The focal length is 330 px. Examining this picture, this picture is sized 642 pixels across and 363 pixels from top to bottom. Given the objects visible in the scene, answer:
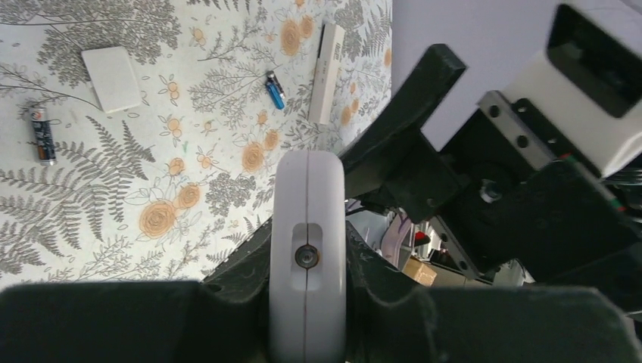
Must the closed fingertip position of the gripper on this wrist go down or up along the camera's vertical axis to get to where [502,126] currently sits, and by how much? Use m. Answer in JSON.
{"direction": "up", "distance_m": 0.048}

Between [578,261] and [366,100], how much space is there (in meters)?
0.607

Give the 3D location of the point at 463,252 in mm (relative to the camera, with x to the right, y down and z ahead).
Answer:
(87, 42, 199)

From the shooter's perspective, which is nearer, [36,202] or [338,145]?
[36,202]

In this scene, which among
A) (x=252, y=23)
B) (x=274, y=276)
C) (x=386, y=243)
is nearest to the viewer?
(x=274, y=276)

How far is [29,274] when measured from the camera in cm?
25.2

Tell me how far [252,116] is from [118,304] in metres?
0.406

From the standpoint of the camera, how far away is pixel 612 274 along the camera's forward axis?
12.2cm

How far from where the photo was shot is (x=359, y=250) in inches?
4.00

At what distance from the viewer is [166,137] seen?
324 mm

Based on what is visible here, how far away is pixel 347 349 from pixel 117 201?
294mm

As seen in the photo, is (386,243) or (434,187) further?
(386,243)

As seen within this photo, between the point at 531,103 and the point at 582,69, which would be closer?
the point at 582,69

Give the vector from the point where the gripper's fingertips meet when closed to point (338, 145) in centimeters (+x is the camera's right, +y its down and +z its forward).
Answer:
(3.4, -9.6, 49.1)

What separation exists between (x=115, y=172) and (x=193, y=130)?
8.9 cm

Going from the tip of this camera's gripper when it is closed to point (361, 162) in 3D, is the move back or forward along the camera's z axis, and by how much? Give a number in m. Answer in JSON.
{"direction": "forward", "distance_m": 0.032}

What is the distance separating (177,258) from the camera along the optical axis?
0.370m

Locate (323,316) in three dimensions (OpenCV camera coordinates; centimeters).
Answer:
(0.0, 3.1, 7.6)

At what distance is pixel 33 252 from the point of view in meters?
0.251

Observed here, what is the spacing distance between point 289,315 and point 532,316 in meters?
0.055

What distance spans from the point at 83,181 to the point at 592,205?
339mm

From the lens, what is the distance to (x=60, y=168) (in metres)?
0.253

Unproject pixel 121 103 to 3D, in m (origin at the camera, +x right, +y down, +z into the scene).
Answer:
(-0.172, -0.069, 0.276)

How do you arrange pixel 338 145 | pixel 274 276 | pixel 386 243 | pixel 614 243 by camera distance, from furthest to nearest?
pixel 386 243 → pixel 338 145 → pixel 614 243 → pixel 274 276

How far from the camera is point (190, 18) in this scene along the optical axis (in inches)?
12.44

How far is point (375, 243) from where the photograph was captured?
3.230 feet

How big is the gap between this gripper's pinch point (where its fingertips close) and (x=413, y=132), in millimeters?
80
